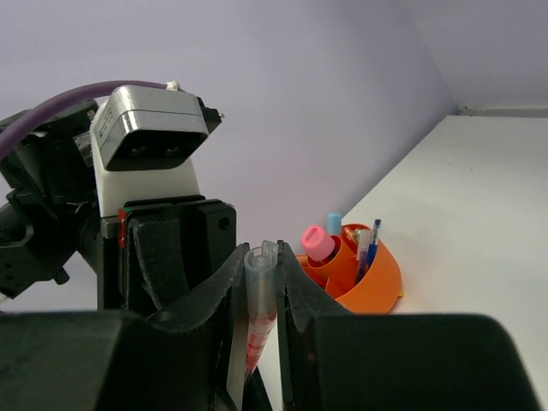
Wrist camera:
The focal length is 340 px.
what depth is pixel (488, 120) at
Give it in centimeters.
Maybe 65.2 centimeters.
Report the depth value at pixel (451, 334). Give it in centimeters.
3.2 centimeters from the camera.
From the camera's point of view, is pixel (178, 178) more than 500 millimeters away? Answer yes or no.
No.
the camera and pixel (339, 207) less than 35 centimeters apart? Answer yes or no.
No.
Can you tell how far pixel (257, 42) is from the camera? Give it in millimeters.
Its depth is about 624 millimeters.
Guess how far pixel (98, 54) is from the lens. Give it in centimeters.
Close to 55.4 centimeters.
